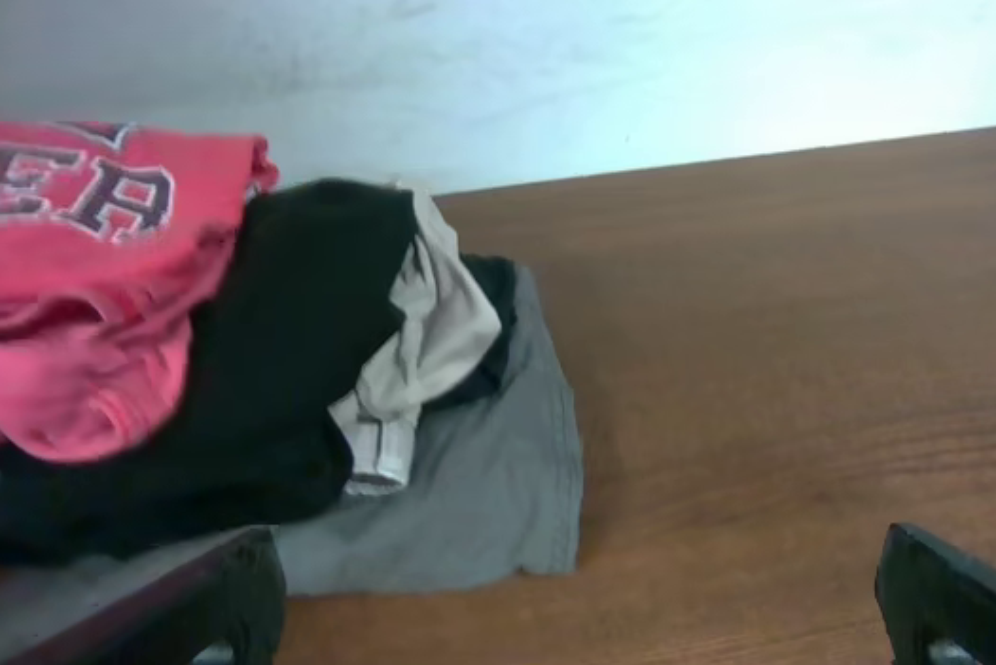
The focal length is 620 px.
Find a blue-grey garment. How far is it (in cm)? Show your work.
Position in the image: (480, 521)
Edge pixels: (417, 441), (559, 571)
Size in pixels = sqrt((559 - 417)^2 + (571 - 441)^2) = 193 px
Actual size ≈ 9.2 cm
Distance = focal length * actual size / size in pixels = 620 * 9.2 / 193 = 29.6 cm
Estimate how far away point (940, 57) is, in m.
0.615
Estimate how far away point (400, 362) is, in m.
0.270
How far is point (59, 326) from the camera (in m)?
0.209
